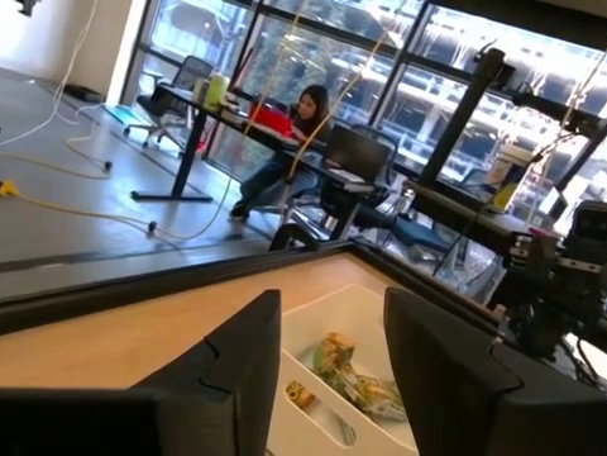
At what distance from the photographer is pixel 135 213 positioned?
246.6cm

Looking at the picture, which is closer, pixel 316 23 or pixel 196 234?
pixel 196 234

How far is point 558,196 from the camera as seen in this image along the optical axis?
3.160 ft

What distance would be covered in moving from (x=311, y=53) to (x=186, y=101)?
1.531 meters

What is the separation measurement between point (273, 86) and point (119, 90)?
1.590m

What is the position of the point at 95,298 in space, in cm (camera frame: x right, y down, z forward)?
(-18.2, 6.2, 34.9)

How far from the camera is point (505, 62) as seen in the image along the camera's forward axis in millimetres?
1139

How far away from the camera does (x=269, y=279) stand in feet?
1.841

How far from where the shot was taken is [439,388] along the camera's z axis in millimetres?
73

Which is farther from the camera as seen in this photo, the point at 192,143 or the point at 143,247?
the point at 192,143

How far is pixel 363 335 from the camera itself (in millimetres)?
456

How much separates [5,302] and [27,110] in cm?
370.0

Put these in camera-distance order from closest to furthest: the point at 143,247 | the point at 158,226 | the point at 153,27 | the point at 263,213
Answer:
the point at 143,247 → the point at 158,226 → the point at 263,213 → the point at 153,27

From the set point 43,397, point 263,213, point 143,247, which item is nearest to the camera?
point 43,397

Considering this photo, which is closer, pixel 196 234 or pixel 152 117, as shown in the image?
pixel 196 234

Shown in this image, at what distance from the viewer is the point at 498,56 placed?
1077 millimetres

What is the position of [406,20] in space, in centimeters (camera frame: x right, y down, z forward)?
(80.2, -161.7, 323.6)

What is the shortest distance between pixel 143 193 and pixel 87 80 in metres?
1.896

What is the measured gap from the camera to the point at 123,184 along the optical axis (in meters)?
2.783

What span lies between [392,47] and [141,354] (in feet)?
11.301

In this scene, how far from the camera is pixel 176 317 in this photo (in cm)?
39.1

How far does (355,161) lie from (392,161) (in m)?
0.234

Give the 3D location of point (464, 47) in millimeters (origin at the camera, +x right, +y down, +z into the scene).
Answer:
(1199, -1344, 3102)
